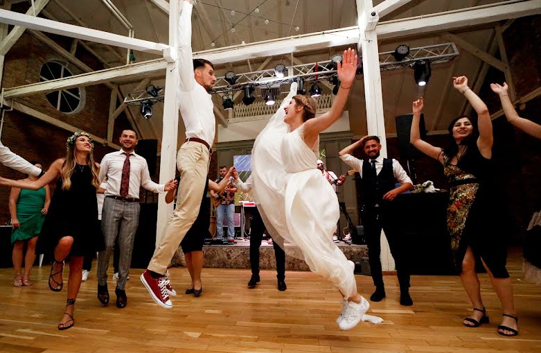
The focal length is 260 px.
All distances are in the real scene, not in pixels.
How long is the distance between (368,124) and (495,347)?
128 inches

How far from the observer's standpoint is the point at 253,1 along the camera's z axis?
726 cm

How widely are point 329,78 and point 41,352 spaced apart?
714cm

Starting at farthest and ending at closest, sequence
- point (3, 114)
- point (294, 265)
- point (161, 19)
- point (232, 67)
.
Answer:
point (232, 67) > point (161, 19) > point (3, 114) > point (294, 265)

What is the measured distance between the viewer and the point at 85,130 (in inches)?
335

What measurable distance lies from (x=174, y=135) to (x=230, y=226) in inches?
100

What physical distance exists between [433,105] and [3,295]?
11.6 m

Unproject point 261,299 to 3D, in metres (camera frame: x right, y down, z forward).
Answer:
(-0.09, 1.16, 2.50)

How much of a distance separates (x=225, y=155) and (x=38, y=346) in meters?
8.79

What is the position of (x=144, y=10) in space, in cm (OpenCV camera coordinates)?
(-366, -479, 732)

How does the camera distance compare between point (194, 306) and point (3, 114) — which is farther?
point (3, 114)

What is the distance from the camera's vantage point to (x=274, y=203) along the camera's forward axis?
1789 millimetres

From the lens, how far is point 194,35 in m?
7.97

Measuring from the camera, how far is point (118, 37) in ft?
15.6

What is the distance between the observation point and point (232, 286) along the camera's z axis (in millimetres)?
3030

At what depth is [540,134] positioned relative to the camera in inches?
78.7

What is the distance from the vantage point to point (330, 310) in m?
2.18

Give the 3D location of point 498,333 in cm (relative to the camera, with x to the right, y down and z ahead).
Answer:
(144, 100, 176)

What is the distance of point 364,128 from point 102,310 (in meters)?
10.0

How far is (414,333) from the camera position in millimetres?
1737

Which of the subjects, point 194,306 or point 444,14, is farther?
point 444,14

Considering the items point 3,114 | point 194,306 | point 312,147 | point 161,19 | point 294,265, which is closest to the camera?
point 312,147

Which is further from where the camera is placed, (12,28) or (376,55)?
(12,28)
